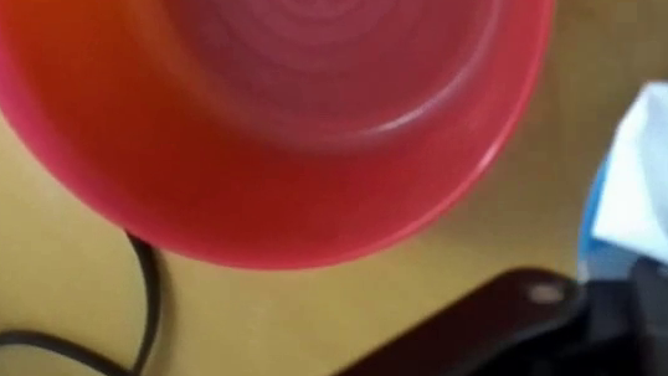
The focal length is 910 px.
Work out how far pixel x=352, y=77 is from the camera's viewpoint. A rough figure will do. Maybe 22 cm.
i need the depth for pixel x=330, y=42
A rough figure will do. I'd estimate 22 cm.
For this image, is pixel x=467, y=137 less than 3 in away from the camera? no
